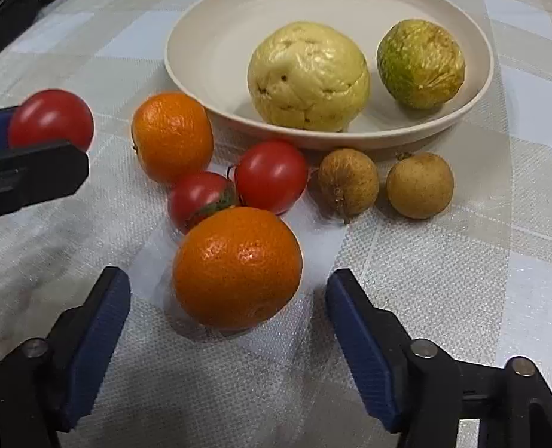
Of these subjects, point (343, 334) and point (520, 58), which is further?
point (520, 58)

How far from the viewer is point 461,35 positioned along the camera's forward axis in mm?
200

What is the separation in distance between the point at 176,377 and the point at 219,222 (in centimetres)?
6.3

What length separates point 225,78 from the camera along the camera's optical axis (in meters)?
0.212

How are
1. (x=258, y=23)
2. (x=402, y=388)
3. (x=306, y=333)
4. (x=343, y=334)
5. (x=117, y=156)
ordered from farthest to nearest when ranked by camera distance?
(x=258, y=23), (x=117, y=156), (x=306, y=333), (x=343, y=334), (x=402, y=388)

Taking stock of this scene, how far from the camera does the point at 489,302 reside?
13.1 cm

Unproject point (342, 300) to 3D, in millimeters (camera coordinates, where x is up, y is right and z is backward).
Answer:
(-23, 20, -107)

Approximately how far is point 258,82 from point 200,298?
0.091 m

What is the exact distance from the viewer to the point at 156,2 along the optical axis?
0.301m

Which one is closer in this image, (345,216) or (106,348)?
(106,348)

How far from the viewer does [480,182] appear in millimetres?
161

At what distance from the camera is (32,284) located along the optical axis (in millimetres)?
150

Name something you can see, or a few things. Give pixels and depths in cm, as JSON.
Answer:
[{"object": "plate", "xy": [472, 71], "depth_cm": 18.5}, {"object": "checked cloth", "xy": [538, 251], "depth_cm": 13.8}, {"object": "pale yellow guava", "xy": [308, 77], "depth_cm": 13.5}, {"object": "greener guava", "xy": [420, 66], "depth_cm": 14.9}]

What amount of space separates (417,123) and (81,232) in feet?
0.591

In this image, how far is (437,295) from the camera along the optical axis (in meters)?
0.136

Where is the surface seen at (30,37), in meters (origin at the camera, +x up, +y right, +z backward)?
(0.210, -0.277, -0.311)

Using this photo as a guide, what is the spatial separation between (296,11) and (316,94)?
0.512 feet

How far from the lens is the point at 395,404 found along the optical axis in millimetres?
70
